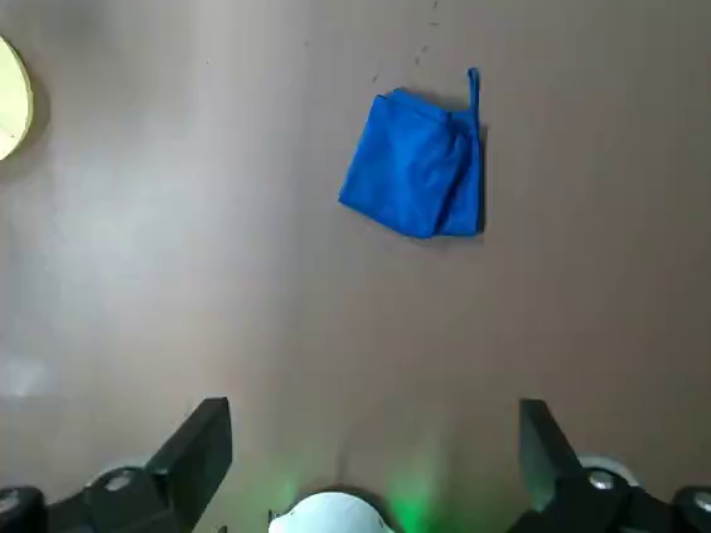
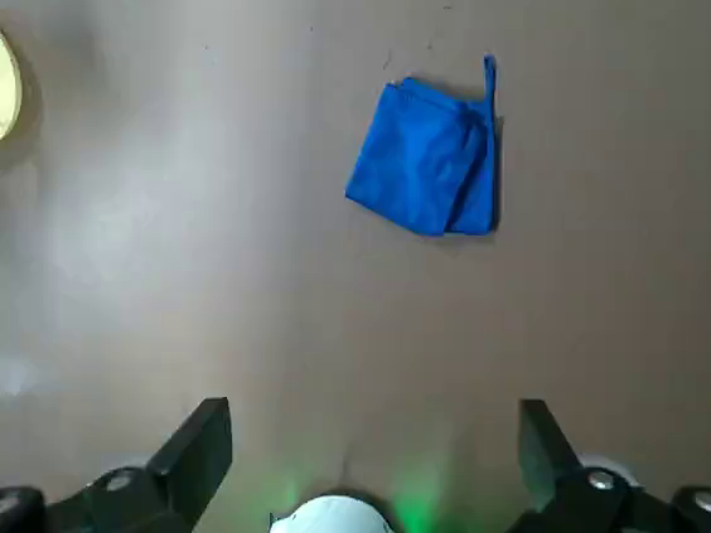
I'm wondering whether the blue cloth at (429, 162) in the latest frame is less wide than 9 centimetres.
No.

